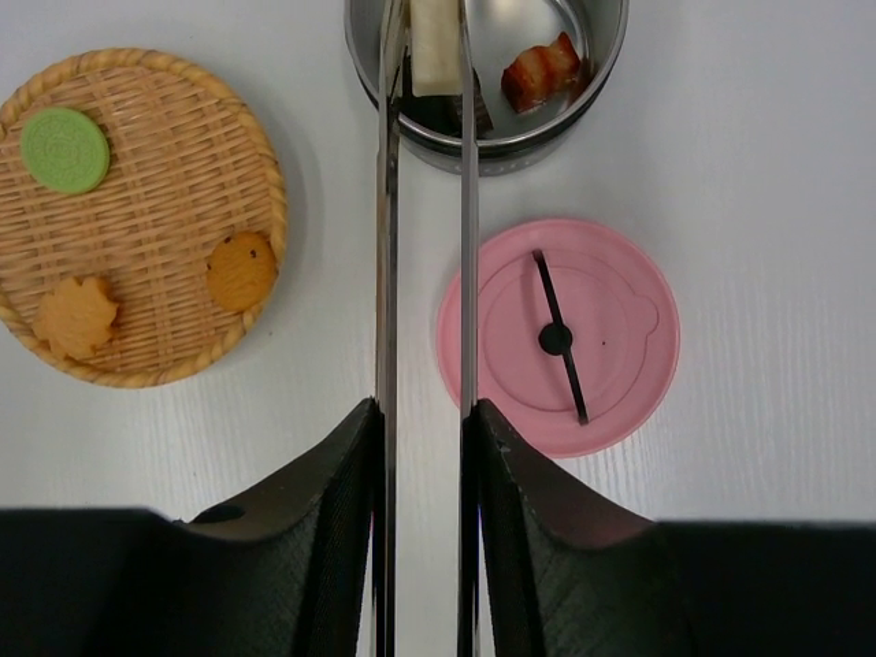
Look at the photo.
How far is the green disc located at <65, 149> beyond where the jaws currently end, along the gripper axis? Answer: approx. 17.6 cm
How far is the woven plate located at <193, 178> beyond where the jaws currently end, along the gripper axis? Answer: approx. 16.9 cm
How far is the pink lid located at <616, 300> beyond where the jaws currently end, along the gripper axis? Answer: approx. 10.6 cm
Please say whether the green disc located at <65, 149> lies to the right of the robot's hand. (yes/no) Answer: no
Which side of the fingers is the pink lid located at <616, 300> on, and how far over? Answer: right 9.4 cm
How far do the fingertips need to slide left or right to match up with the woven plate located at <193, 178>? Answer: left 12.8 cm
